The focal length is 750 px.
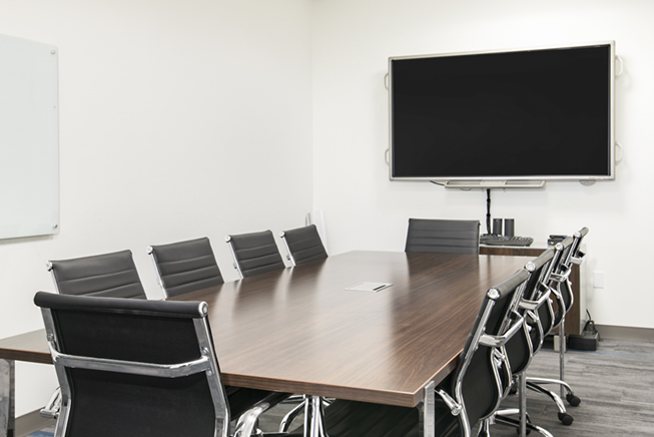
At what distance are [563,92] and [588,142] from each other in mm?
436

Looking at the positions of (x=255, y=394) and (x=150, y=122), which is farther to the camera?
(x=150, y=122)

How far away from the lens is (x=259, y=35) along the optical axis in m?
5.96

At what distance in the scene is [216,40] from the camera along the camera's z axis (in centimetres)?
533

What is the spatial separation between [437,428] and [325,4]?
5215 mm

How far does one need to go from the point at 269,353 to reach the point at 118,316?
1.75 feet

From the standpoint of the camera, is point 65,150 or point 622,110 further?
point 622,110

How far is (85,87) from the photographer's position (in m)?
4.02

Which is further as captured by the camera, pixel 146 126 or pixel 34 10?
pixel 146 126

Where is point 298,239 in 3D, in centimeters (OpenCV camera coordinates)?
(-17, 12, 457)

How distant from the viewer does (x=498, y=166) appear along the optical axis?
6169mm

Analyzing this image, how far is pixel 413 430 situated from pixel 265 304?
2.86ft

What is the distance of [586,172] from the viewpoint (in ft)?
19.5

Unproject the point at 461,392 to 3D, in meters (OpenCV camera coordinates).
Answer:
(0.38, 0.50, 2.19)

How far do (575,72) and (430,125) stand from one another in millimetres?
1200

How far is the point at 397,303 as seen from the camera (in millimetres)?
3082

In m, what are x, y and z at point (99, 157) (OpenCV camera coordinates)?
(-1.29, -0.34, 4.14)

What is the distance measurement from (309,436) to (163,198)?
289 cm

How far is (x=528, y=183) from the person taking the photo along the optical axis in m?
6.12

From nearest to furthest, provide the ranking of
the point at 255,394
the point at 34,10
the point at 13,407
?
1. the point at 13,407
2. the point at 255,394
3. the point at 34,10

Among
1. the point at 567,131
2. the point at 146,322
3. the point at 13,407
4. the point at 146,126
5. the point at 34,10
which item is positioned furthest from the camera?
the point at 567,131

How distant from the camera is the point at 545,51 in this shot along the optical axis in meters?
5.98

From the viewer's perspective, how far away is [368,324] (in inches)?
104
